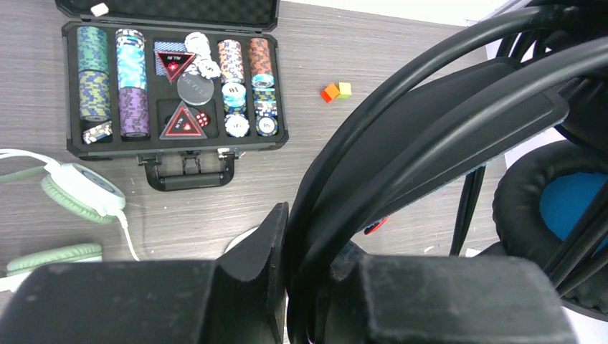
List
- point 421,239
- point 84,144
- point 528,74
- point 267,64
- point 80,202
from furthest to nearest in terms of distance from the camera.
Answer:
point 421,239 > point 267,64 > point 84,144 > point 80,202 > point 528,74

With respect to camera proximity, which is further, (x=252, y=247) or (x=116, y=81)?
(x=116, y=81)

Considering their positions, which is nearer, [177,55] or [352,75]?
[177,55]

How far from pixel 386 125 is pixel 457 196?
28.43 inches

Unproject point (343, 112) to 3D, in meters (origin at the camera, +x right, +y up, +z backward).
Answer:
(0.085, 0.130, -0.659)

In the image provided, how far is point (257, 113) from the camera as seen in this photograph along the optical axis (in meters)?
0.537

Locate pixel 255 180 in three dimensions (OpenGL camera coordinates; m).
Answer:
(-0.089, -0.011, -0.575)

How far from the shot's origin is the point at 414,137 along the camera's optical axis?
86mm

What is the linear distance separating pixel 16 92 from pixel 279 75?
41.0cm

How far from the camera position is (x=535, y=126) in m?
0.077

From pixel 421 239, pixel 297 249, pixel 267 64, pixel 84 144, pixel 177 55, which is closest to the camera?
pixel 297 249

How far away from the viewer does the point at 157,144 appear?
0.478m

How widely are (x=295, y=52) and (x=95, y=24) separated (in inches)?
13.65

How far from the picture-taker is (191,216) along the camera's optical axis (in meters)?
0.528

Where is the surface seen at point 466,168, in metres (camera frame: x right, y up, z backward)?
(0.042, 0.002, -0.080)

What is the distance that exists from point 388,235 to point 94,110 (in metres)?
0.569

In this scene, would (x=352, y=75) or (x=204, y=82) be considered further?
(x=352, y=75)

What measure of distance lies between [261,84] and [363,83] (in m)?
0.257

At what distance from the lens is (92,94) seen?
1.456 ft

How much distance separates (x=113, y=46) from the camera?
1.560 ft

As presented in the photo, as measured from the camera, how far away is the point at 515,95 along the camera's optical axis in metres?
0.067

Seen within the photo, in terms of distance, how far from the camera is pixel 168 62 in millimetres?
497

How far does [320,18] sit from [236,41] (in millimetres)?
237
